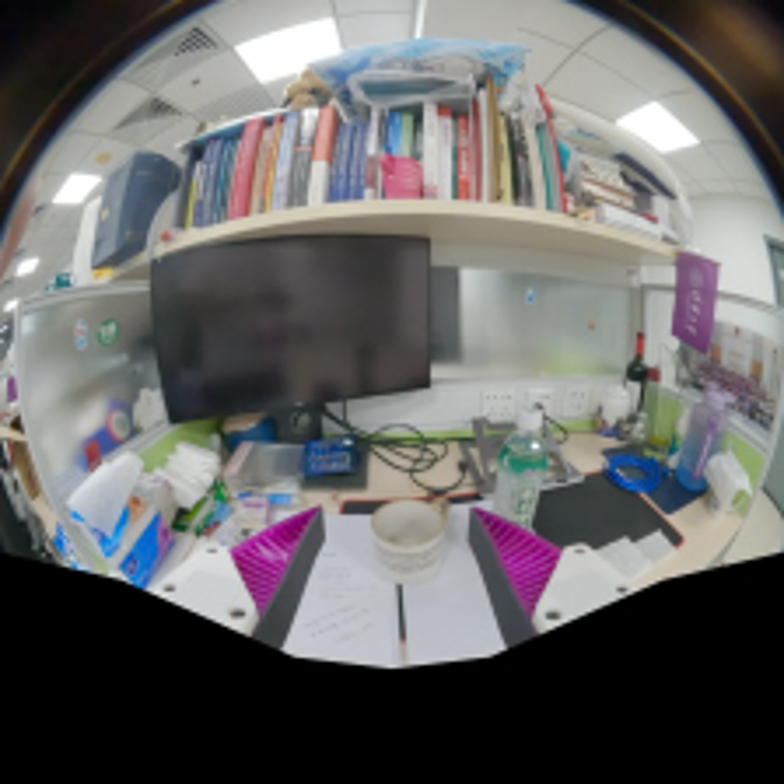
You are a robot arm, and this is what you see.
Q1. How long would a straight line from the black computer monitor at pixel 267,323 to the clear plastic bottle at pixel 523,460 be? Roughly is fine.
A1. 46 centimetres

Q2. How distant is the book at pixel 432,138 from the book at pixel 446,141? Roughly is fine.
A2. 3 centimetres

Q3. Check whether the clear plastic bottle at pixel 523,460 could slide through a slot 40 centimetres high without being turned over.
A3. yes

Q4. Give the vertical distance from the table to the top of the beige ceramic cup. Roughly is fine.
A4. 8 centimetres

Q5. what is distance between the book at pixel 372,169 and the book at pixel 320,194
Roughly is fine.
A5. 10 centimetres

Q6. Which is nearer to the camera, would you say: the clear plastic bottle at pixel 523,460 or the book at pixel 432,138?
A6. the clear plastic bottle

